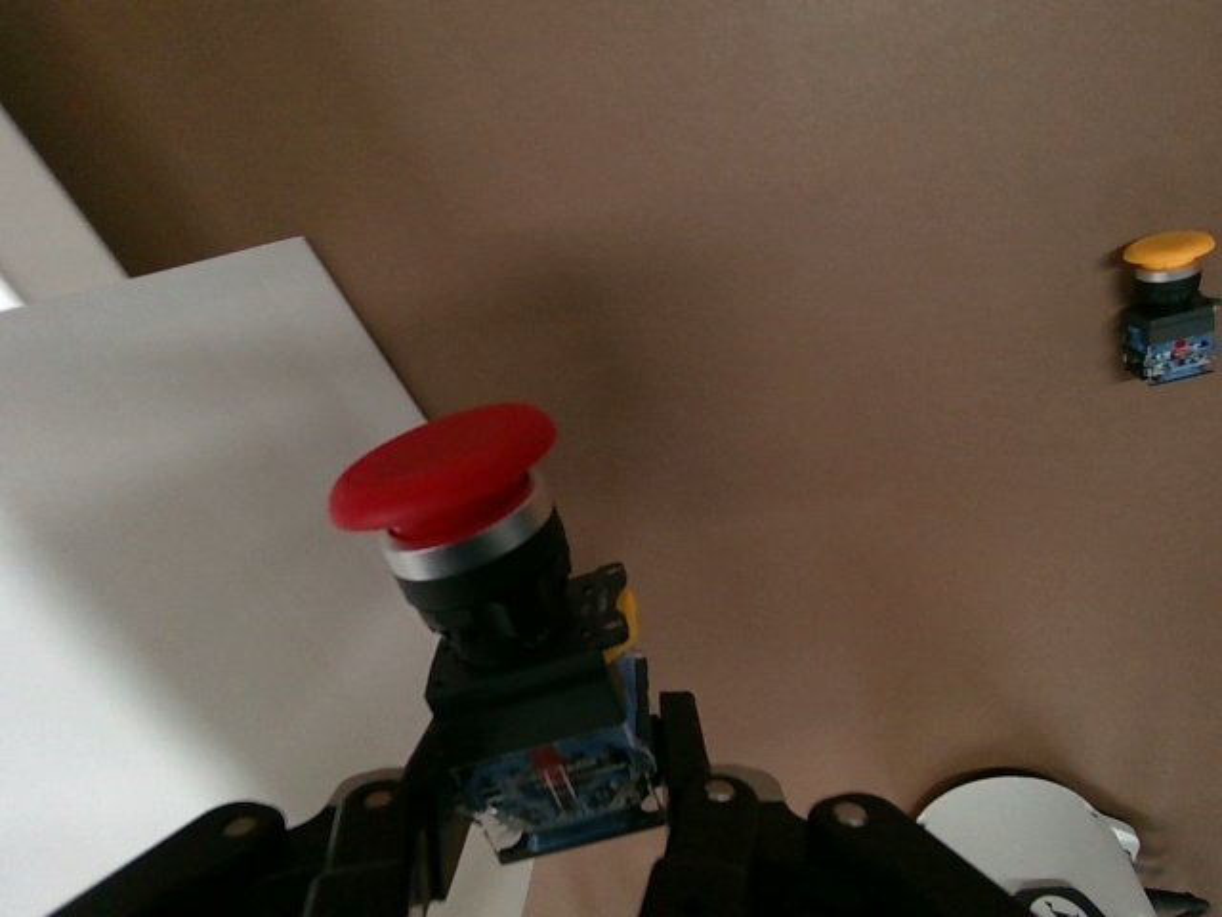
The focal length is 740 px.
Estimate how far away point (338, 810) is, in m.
0.115
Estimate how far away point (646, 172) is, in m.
0.424
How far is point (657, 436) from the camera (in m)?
0.490
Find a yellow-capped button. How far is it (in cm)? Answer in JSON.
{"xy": [1169, 249], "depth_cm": 38.6}
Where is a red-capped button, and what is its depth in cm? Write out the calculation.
Position in the image: (447, 478)
Opposite edges: (348, 528), (552, 426)
Size in pixels = √((552 − 348)² + (528 − 426)²) = 228 px
Physical size ≈ 3.7 cm
Distance = focal length × physical size ÷ size in pixels = 740 × 3.7 ÷ 228 = 12.0 cm
